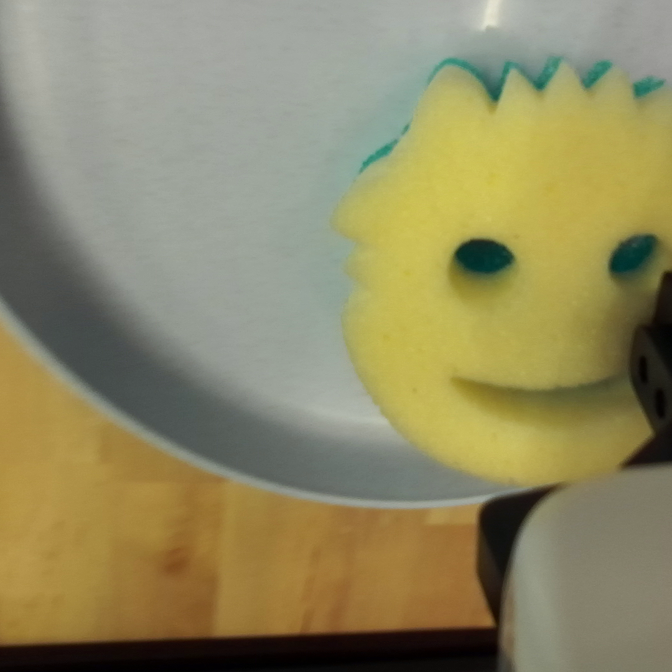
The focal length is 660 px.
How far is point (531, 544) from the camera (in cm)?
7.3
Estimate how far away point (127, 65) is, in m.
0.151
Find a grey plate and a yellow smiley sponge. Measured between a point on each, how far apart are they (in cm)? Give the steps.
Grey plate: at (135, 136), depth: about 15.8 cm
Yellow smiley sponge: at (554, 187), depth: about 13.9 cm
Gap in the image plane: about 9.8 cm
Depth gap = 15.8 - 13.9 = 1.9 cm
Distance = sqrt(gap in the image plane^2 + depth gap^2) = sqrt(9.8^2 + 1.9^2) = 10.0 cm
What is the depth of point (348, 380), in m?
0.202
